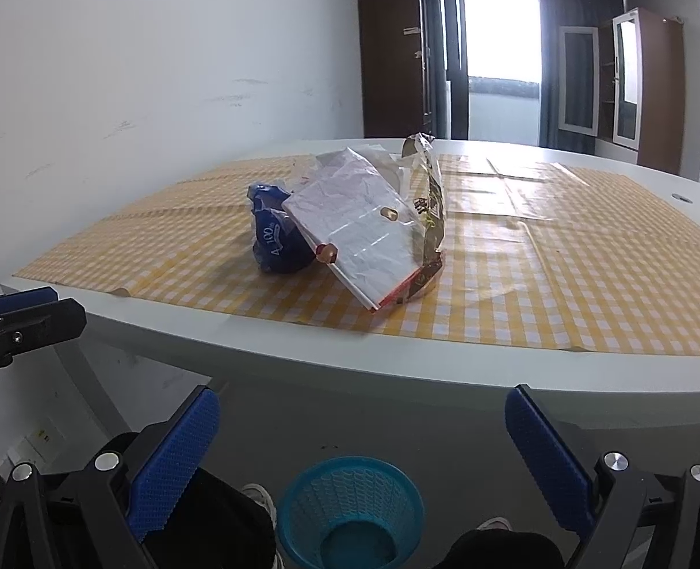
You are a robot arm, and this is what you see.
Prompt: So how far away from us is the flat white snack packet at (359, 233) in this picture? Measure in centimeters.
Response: 25.6

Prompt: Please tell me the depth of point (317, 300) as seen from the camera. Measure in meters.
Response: 0.278

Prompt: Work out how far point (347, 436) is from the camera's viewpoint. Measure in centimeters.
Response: 99.2

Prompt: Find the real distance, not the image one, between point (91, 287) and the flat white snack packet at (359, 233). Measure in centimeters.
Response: 32.8

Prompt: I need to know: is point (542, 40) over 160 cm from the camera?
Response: yes

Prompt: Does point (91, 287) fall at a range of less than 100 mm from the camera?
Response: no

